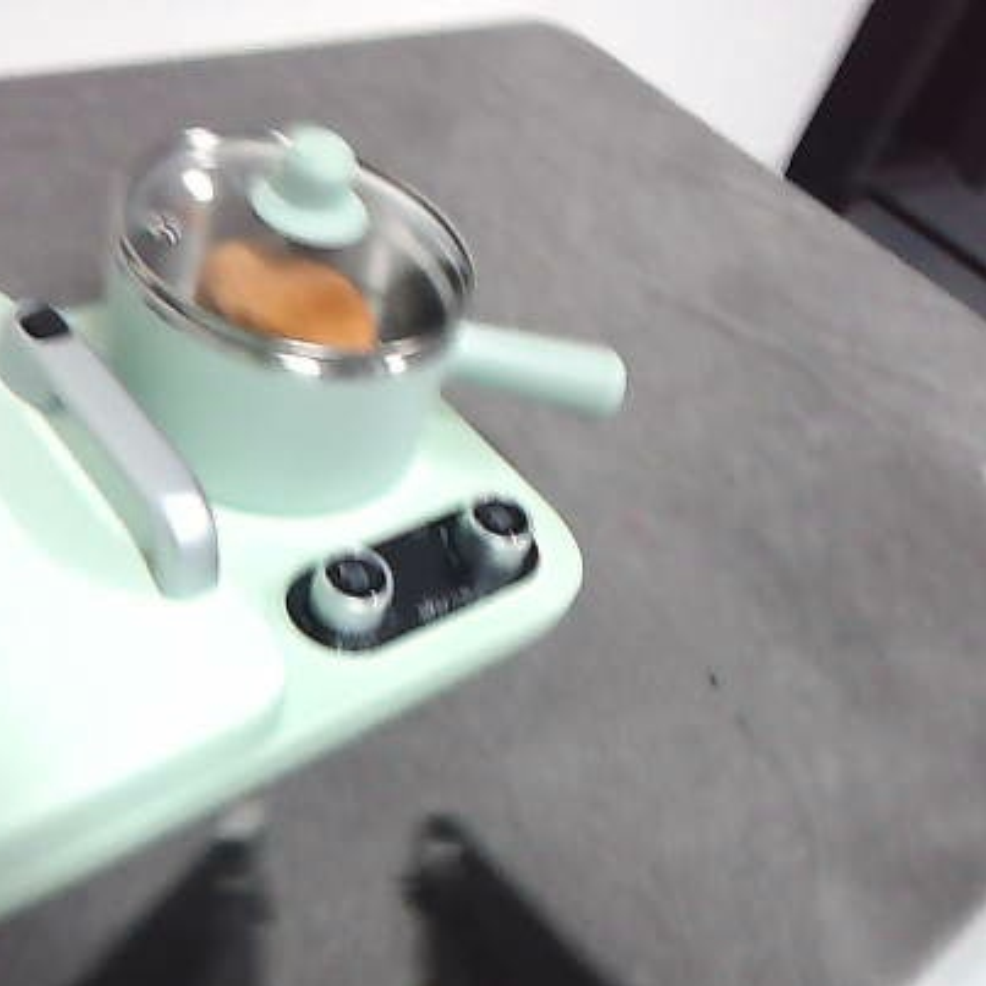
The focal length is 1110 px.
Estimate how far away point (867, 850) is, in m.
0.52
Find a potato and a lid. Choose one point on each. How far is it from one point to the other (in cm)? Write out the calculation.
Potato: pixel (287, 294), depth ≈ 46.0 cm
Lid: pixel (316, 177), depth ≈ 44.1 cm
Gap across the image ≈ 4.3 cm
Depth gap = 46.0 - 44.1 = 1.9 cm
Distance = sqrt(gap across the image^2 + depth gap^2) = sqrt(4.3^2 + 1.9^2) = 4.7 cm
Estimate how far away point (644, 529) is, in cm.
63.3
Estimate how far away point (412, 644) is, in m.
0.46
